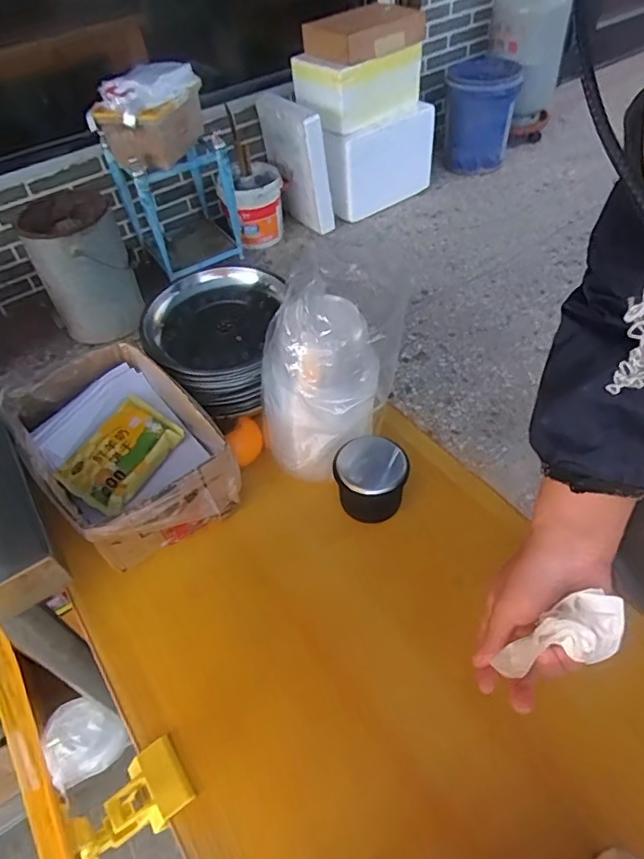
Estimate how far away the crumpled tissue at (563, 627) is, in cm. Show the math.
Opposite edges: (491, 659), (624, 634)
Physical size ~ 8.9 cm
Apparent size = sqrt((624 - 491)**2 + (659 - 634)**2) = 135 px
Focal length ~ 540 px
Depth = focal length * physical size / apparent size = 540 * 8.9 / 135 = 35.6 cm
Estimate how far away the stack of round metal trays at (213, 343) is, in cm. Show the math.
Opposite edges: (215, 268), (215, 419)
Physical size ~ 18.1 cm
Apparent size = 419 - 268 = 151 px
Depth = focal length * physical size / apparent size = 540 * 18.1 / 151 = 64.7 cm
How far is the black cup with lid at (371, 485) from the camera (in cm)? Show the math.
Opposite edges: (371, 435), (371, 523)
Physical size ~ 8.9 cm
Apparent size = 523 - 435 = 88 px
Depth = focal length * physical size / apparent size = 540 * 8.9 / 88 = 54.6 cm
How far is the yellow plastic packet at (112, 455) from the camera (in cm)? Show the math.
Opposite edges: (158, 412), (81, 500)
Physical size ~ 12.2 cm
Apparent size = sqrt((158 - 81)**2 + (500 - 412)**2) = 117 px
Depth = focal length * physical size / apparent size = 540 * 12.2 / 117 = 56.3 cm
